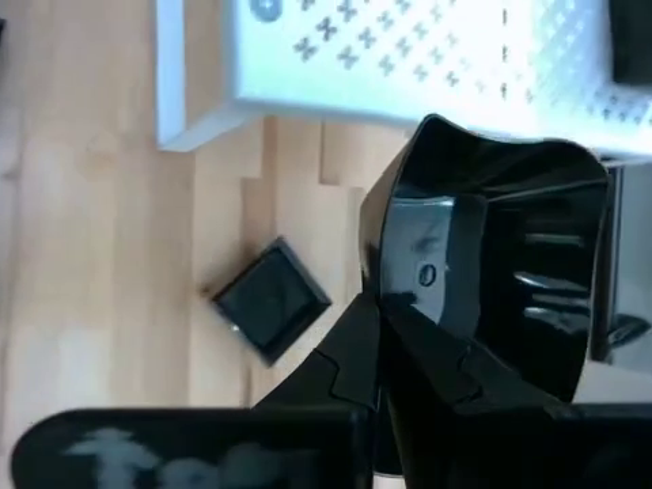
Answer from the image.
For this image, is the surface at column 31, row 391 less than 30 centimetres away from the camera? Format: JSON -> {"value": true}
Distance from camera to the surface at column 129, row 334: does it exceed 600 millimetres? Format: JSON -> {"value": false}
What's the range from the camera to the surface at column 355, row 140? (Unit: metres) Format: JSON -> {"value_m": 0.331}
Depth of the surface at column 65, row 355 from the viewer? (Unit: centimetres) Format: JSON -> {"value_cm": 24.9}
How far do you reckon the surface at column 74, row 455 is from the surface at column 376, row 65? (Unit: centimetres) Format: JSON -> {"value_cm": 14.7}
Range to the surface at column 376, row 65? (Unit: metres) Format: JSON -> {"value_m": 0.154}
